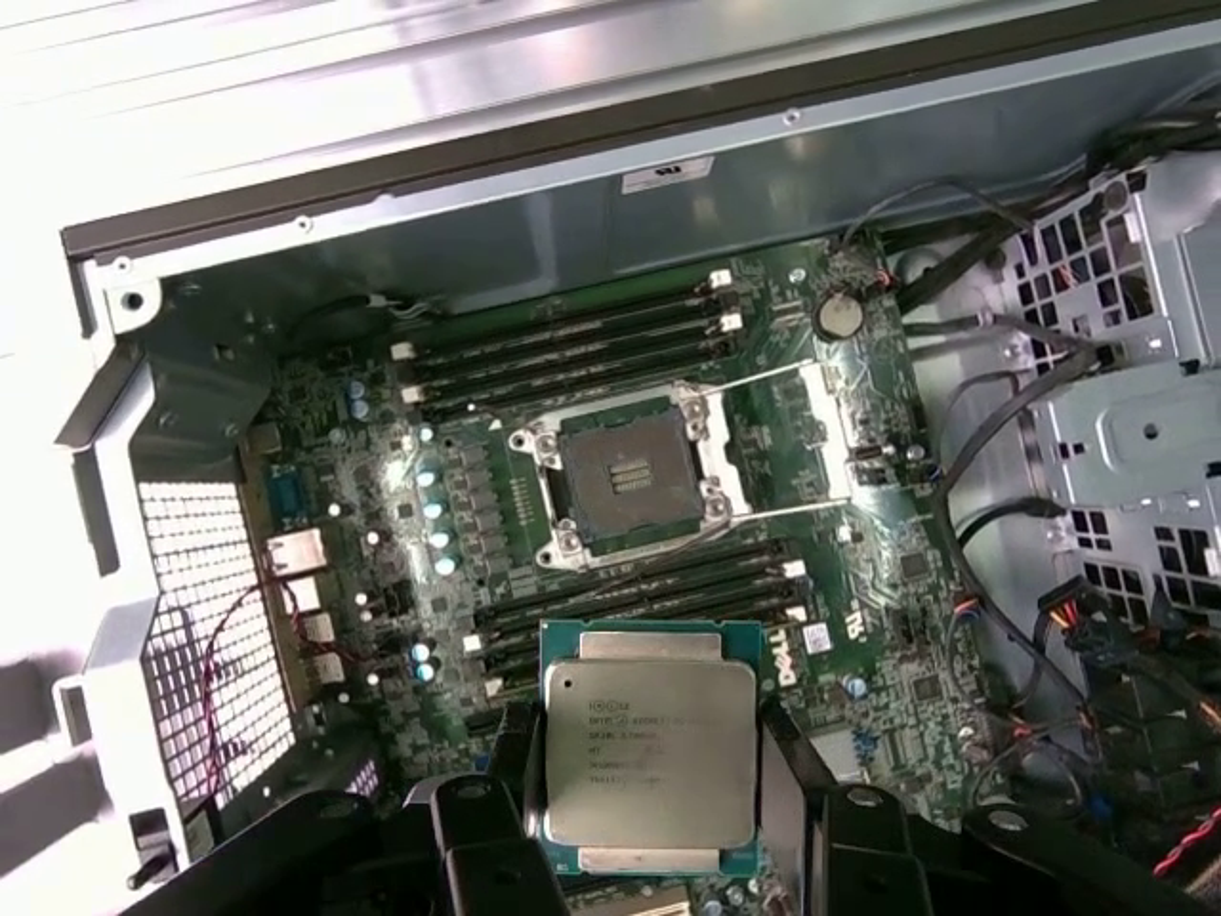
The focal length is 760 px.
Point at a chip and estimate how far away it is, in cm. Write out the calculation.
Location: (630, 472)
Endpoints: (569, 489), (693, 462)
Span in the image = sqrt((693 - 569)**2 + (489 - 462)**2) = 127 px
Actual span ~ 5.9 cm
Distance = focal length * actual span / span in the image = 760 * 5.9 / 127 = 35.3 cm
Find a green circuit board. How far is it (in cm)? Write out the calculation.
Location: (395, 439)
Endpoints: (346, 643), (930, 523)
Span in the image = sqrt((930 - 346)**2 + (643 - 523)**2) = 596 px
Actual span ~ 27.8 cm
Distance = focal length * actual span / span in the image = 760 * 27.8 / 596 = 35.4 cm
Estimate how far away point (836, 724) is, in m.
0.36
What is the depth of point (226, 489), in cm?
30.6
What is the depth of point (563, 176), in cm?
20.6
